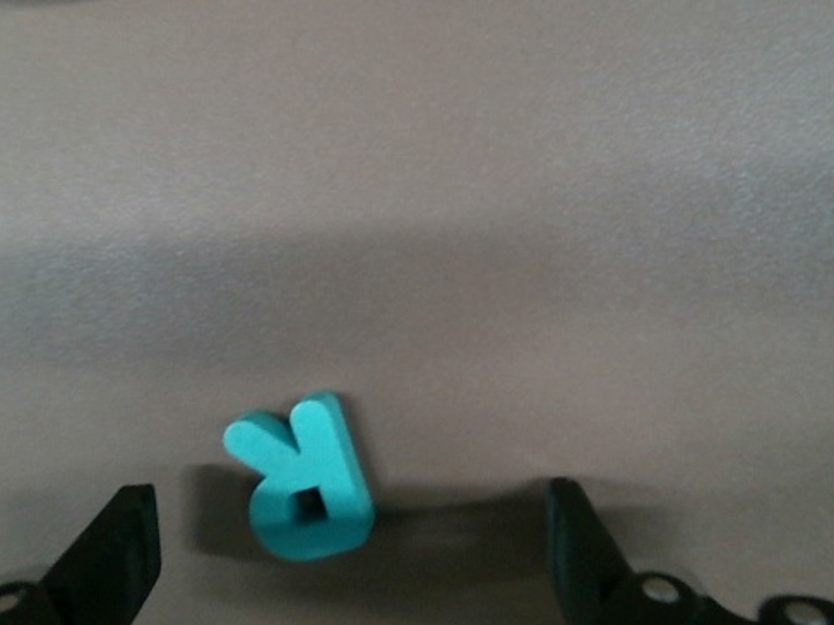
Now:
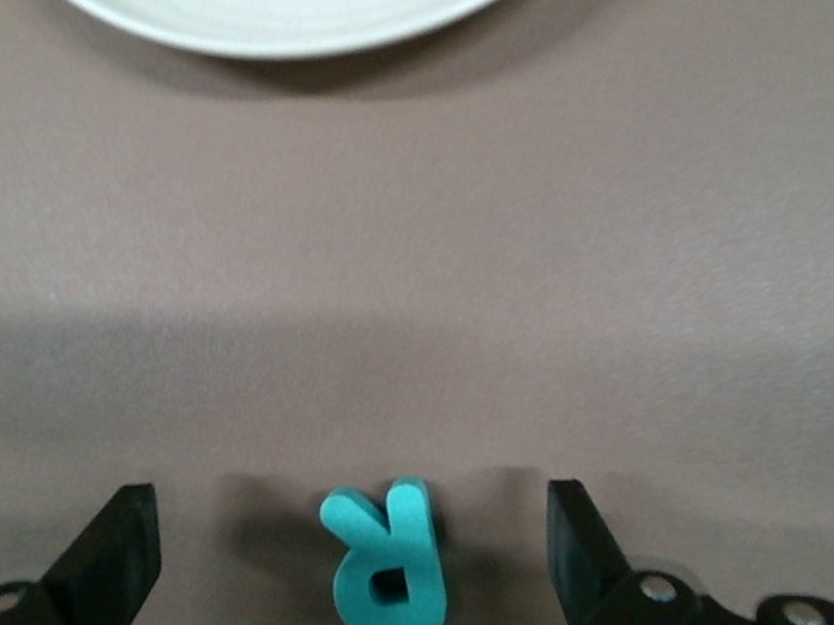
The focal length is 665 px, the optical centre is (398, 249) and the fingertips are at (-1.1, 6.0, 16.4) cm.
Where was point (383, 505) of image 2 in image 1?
[288, 424]
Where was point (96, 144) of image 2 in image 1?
out of view
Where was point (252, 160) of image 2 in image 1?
[99, 68]
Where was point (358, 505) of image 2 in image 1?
[264, 428]
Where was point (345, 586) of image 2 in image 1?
[260, 513]
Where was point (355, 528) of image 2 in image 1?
[262, 452]
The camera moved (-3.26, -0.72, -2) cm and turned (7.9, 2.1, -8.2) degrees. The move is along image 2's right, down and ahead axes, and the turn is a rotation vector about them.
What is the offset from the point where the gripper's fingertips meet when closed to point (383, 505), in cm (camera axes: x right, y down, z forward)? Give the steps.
Match in image 1: (288, 424)
Lens distortion: small
With the camera's turn undone = (288, 424) rotated by (-7.9, -2.1, 8.2) degrees = (225, 507)
Parallax in x = 225 - 383 = -158 px
Pixels from centre = 225 - 398 = -173 px
Depth = (focal length * move right - pixels from centre * move ahead) / parallax = (665 * (-3.26) - (-173) * (-2)) / (-158) = (-2167.9 - 346) / (-158) = -2513.9 / (-158) = 15.9 cm
Right of the camera = (x - centre x) * depth / focal length = (383 - 398) * 15.9 / 665 = -0.4 cm
Down from the camera = (y - centre y) * depth / focal length = (505 - 249) * 15.9 / 665 = 6.1 cm
From the fingertips = (right, down, depth) - fingertips = (-0.4, 6.1, 15.9) - (-1.1, 6.0, 16.4) = (0.7, 0.1, -0.5) cm
If I closed now, would that point be between the fingertips? yes
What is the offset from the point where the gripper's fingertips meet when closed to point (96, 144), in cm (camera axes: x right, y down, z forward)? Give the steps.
Match in image 1: out of view, so can't triangulate
Depth by eye ≈ 18.6 cm
Right of the camera = (x - centre x) * depth / focal length = (96 - 398) * 18.6 / 665 = -8.4 cm
Down from the camera = (y - centre y) * depth / focal length = (144 - 249) * 18.6 / 665 = -2.9 cm
From the fingertips = (right, down, depth) - fingertips = (-8.4, -2.9, 18.6) - (-1.1, 6.0, 16.4) = (-7.3, -8.9, 2.2) cm
If I closed now, would that point be between the fingertips? no
